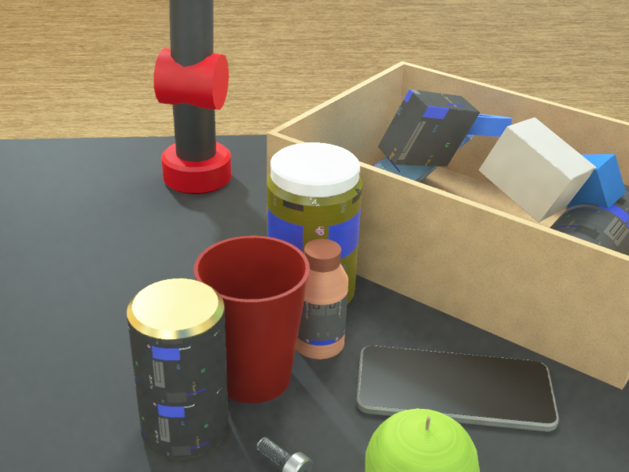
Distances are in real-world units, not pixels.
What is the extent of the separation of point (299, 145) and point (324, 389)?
0.215m

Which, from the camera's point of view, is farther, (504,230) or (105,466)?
(504,230)

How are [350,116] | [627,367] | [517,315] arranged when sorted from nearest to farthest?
1. [627,367]
2. [517,315]
3. [350,116]

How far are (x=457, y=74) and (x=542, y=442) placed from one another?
2.483 m

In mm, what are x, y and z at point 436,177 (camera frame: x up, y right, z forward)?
(71, 148, 964)

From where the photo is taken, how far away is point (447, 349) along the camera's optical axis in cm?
70.2

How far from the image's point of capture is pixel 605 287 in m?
0.634

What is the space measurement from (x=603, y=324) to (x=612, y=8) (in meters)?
3.480

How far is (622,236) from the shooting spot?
729mm

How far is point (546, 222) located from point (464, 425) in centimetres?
33.6

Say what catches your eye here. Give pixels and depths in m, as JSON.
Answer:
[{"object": "box", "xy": [536, 168], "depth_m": 0.722}, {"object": "bolt", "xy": [284, 457], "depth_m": 0.572}]

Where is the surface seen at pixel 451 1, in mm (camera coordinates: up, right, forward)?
(1101, 644, 3744)

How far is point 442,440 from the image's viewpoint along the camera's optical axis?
0.519 metres

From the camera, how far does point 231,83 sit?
2.806 metres

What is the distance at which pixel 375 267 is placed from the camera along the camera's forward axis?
2.540 feet

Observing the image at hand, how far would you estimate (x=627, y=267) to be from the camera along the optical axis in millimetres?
615

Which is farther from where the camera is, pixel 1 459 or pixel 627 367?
pixel 627 367

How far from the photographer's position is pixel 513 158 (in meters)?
0.736
